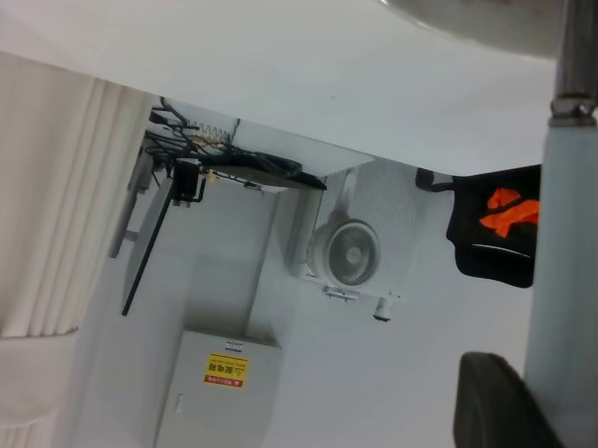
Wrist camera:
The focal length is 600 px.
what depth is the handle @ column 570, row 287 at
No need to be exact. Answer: Approximately 4 in
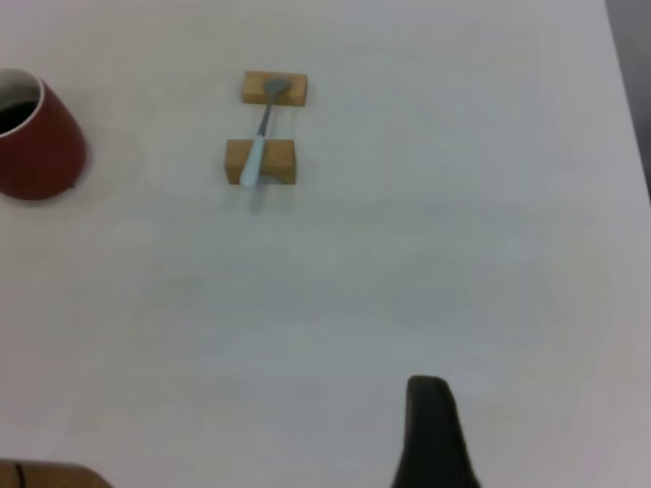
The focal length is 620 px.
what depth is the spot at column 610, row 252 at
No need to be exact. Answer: Approximately 21 in
